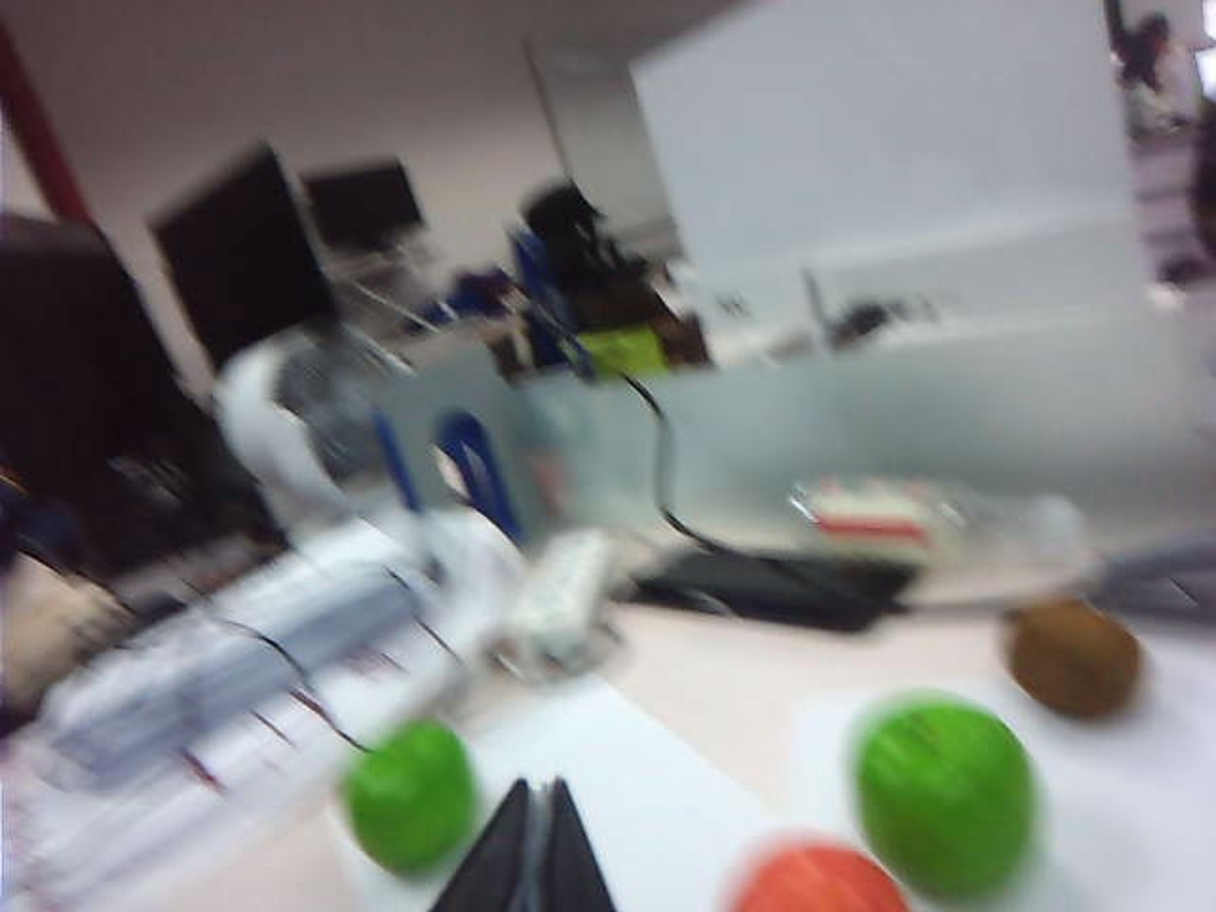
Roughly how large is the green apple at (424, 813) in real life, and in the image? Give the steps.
Actual size ≈ 7.6 cm
Edges: (379, 745), (451, 854)
Apparent size = √((451 - 379)² + (854 - 745)²) = 131 px
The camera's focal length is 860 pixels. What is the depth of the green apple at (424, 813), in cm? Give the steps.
Distance = focal length × actual size / apparent size = 860 × 7.6 / 131 = 49.9 cm
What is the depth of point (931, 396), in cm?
65.8
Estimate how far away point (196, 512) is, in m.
1.367
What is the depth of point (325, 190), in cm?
360.4
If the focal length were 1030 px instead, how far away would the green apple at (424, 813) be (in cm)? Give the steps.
Distance = focal length × actual size / apparent size = 1030 × 7.6 / 131 = 59.8 cm
